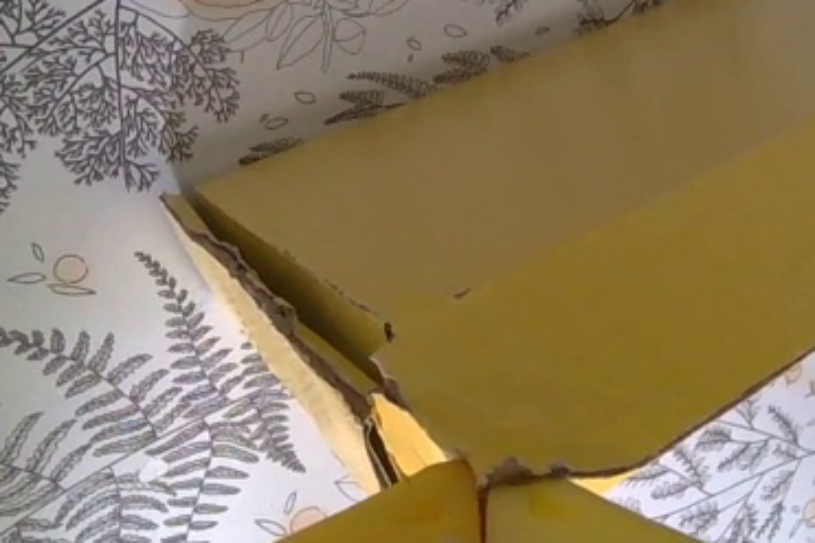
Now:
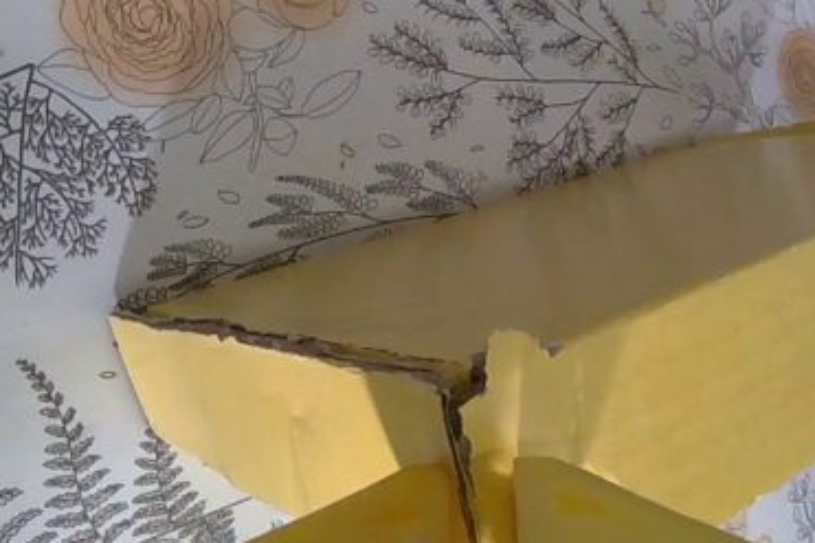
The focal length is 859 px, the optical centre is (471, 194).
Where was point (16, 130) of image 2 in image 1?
[111, 53]
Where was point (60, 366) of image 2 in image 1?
[171, 255]
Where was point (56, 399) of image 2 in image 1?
[170, 282]
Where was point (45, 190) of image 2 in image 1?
[142, 105]
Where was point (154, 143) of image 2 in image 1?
[234, 54]
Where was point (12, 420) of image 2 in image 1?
[136, 301]
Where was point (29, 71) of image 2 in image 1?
out of view
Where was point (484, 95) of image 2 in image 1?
out of view
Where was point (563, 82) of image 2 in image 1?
out of view
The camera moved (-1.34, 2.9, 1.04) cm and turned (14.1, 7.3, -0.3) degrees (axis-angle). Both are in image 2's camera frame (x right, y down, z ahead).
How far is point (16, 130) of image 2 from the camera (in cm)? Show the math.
Same point in image 1: (111, 53)
Lens distortion: small
Corrected for the turn = (111, 53) rotated by (-14.1, -7.3, 0.3) degrees = (-21, 262)
Disparity in y = 262 − 130 = 132 px
Pixels from centre = 262 − 194 = 68 px
Depth = (focal length × move down − pixels from centre × move ahead) / disparity = (859 × 2.9 − 68 × 1.04) / 132 = (2491.1 − 70.72) / 132 = 2420.38 / 132 = 18.3 cm
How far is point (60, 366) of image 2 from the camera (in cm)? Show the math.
Same point in image 1: (171, 255)
Lens distortion: small
Corrected for the turn = (171, 255) rotated by (-14.1, -7.3, 0.3) degrees = (21, 484)
Disparity in y = 484 − 366 = 118 px
Pixels from centre = 484 − 194 = 290 px
Depth = (focal length × move down − pixels from centre × move ahead) / disparity = (859 × 2.9 − 290 × 1.04) / 118 = (2491.1 − 301.6) / 118 = 2189.5 / 118 = 18.6 cm
